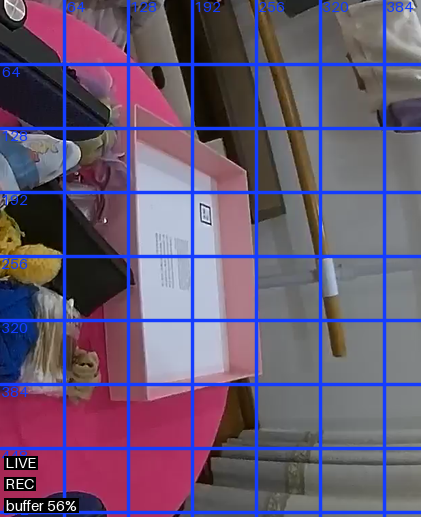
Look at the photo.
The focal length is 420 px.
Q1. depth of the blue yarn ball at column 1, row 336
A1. 24.8cm.

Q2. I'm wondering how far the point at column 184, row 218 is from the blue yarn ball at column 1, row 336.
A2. 31.0cm.

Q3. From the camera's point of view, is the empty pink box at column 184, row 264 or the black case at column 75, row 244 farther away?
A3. The empty pink box.

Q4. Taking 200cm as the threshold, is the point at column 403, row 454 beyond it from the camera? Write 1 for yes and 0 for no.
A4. 0

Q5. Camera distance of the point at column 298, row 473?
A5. 140.2cm.

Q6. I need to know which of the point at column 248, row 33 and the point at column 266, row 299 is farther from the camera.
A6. The point at column 266, row 299.

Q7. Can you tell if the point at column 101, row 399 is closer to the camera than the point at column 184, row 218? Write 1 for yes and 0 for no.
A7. 1

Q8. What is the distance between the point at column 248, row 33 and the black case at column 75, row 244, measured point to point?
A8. 163.5cm.

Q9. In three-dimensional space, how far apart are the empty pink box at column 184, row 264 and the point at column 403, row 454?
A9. 126.4cm.

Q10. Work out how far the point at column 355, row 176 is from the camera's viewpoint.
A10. 155.3cm.

